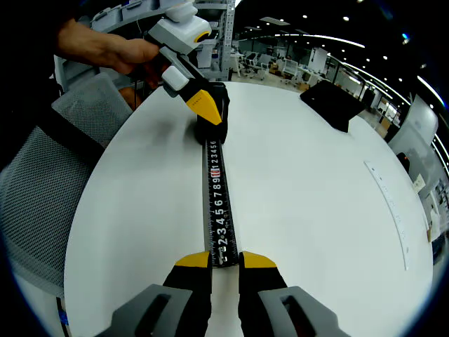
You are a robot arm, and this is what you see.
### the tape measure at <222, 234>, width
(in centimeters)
About 2.2 centimeters across.

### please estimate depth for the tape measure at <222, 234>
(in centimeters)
Close to 11.8 centimeters.

